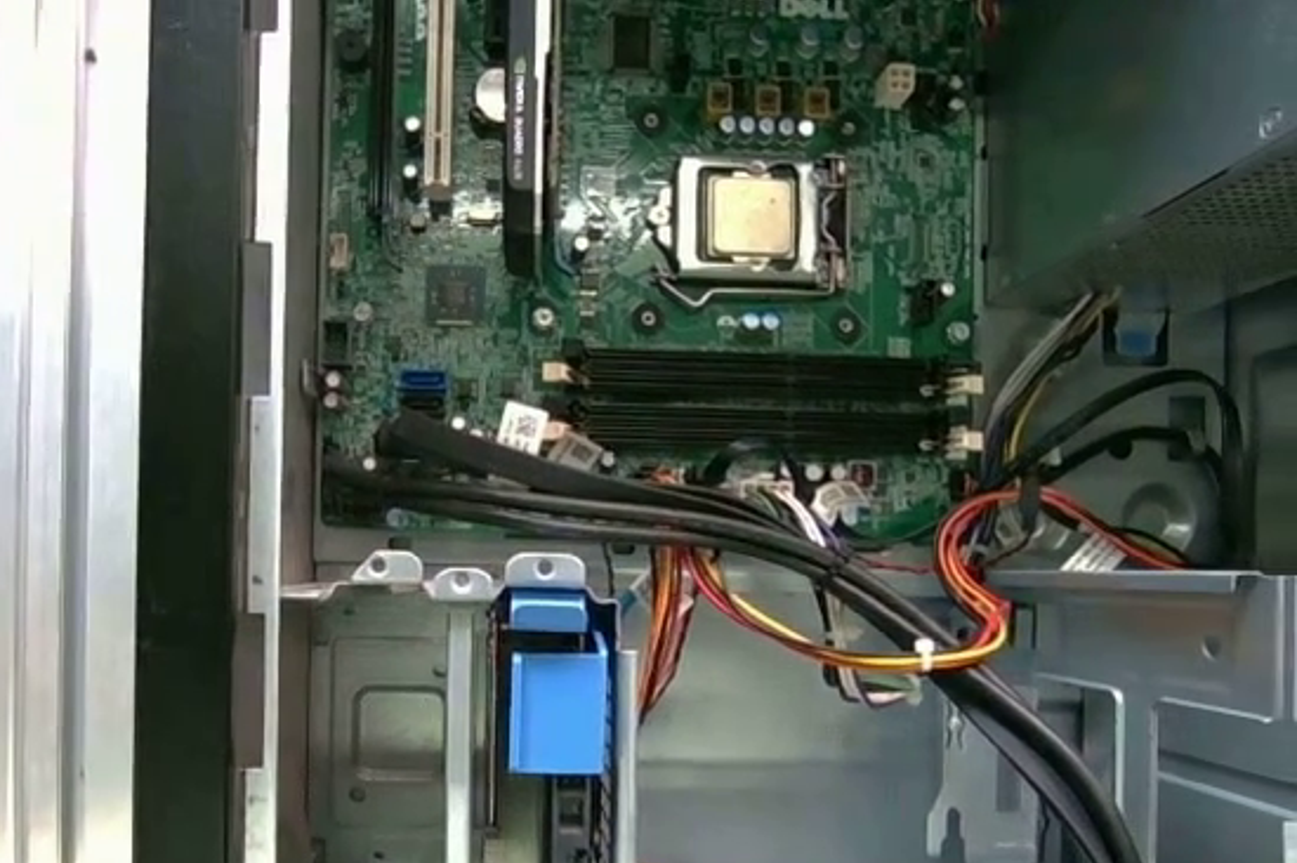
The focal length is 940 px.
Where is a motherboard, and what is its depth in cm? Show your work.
Pixel: (644, 227)
Opposite edges: (323, 244), (974, 263)
Apparent span = √((974 − 323)² + (263 − 244)²) = 651 px
Real span ≈ 24.4 cm
Depth = focal length × real span ÷ apparent span = 940 × 24.4 ÷ 651 = 35.2 cm
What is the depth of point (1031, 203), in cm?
33.3
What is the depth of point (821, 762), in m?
0.36
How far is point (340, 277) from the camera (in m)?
0.34
